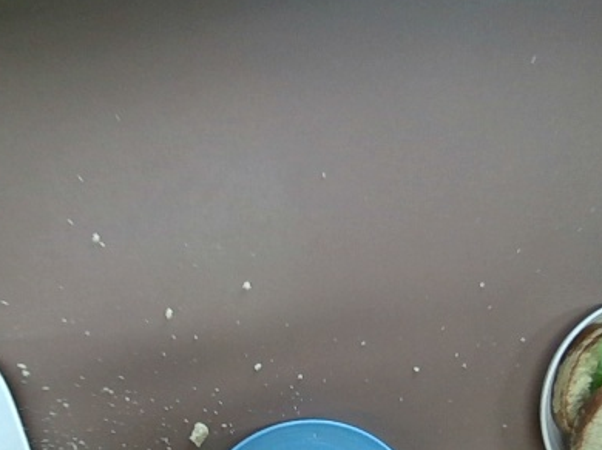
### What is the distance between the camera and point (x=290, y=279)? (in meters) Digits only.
0.504

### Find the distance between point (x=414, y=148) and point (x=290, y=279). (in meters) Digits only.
0.153

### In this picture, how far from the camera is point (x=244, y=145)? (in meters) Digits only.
0.504

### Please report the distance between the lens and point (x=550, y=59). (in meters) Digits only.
0.553

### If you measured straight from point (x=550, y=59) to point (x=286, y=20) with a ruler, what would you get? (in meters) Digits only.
0.229

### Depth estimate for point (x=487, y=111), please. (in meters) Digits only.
0.541

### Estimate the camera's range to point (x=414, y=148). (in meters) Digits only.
0.529

